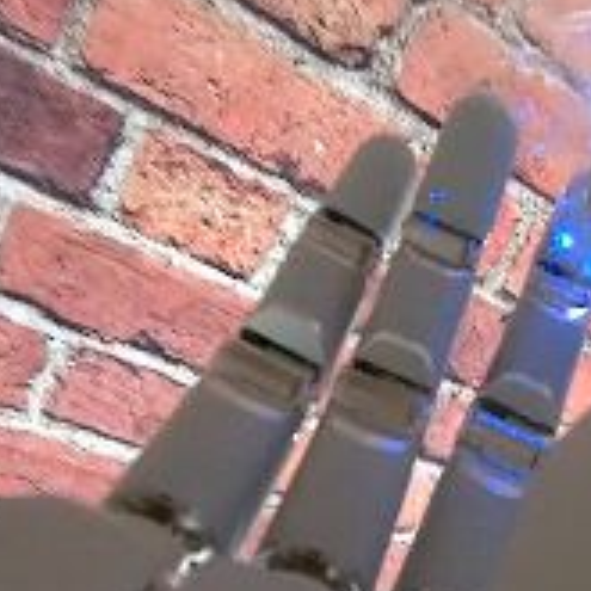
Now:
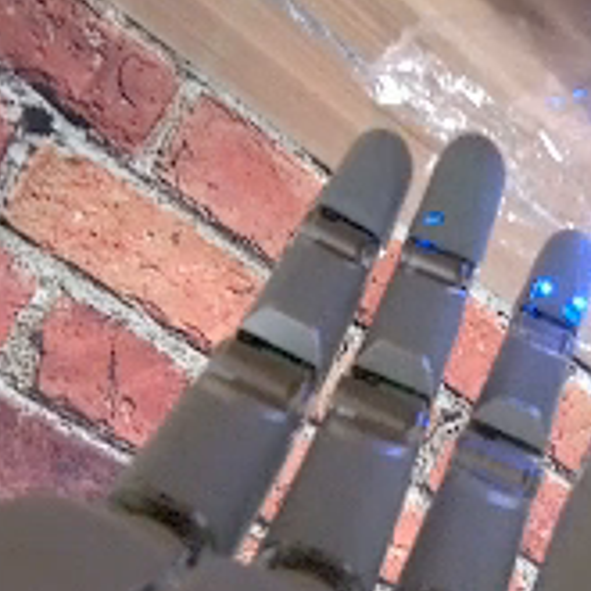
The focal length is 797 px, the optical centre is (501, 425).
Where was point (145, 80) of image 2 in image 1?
out of view
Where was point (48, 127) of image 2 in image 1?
out of view
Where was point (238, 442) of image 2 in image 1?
on the gripper
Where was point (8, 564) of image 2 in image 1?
on the gripper
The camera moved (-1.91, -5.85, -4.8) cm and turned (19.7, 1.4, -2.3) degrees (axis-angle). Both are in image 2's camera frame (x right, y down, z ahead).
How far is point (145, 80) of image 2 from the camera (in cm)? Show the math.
Same point in image 1: out of view, so can't triangulate
Depth by eye: about 46.7 cm
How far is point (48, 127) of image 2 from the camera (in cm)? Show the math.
Same point in image 1: out of view, so can't triangulate
Depth by eye: about 45.4 cm
